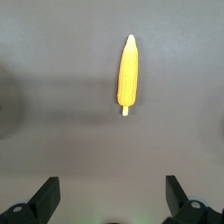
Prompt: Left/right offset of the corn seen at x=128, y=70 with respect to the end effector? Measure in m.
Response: Right: 0.021m

